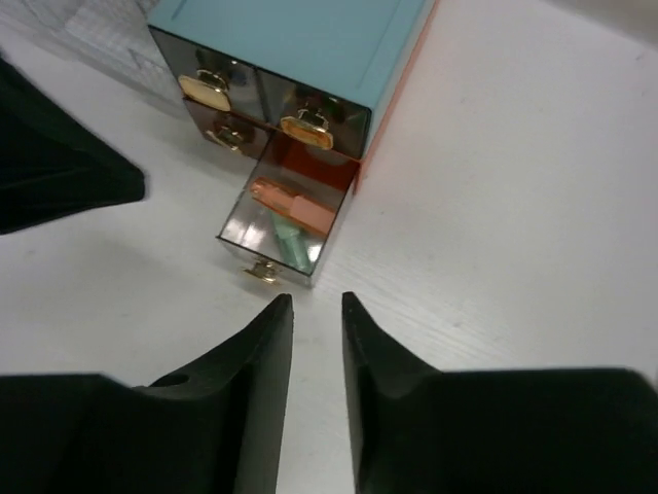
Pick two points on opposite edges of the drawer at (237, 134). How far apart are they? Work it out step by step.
Real size ≈ 7.2 cm
Endpoints: (192, 118), (266, 145)
Size in the image = √((266 − 192)² + (145 − 118)²) = 79 px
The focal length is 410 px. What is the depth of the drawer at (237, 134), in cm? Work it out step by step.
Depth = focal length × real size ÷ size in the image = 410 × 7.2 ÷ 79 = 37.4 cm
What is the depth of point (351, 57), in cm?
26.1
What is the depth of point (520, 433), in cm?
3.1
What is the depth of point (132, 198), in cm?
21.7
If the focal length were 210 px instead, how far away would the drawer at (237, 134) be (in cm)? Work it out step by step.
Depth = focal length × real size ÷ size in the image = 210 × 7.2 ÷ 79 = 19.1 cm
